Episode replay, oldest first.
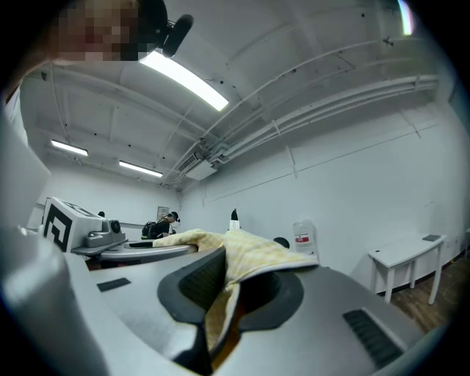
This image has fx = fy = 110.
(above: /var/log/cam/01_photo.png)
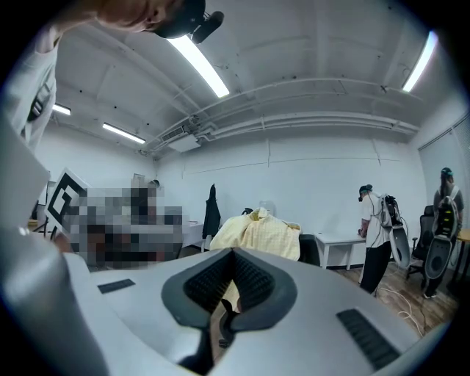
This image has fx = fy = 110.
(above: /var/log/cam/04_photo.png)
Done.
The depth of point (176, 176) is 3.3 meters.
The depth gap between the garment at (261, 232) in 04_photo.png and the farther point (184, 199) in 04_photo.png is 2.7 meters.
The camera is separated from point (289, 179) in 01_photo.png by 1.7 meters.
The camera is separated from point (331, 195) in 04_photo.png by 1.6 meters.
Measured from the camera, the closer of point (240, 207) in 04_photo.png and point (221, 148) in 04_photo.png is point (240, 207) in 04_photo.png.
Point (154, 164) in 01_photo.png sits 2.8 meters from the camera.
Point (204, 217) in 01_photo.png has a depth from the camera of 3.0 meters.
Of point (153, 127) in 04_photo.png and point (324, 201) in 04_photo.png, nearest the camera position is point (324, 201) in 04_photo.png.
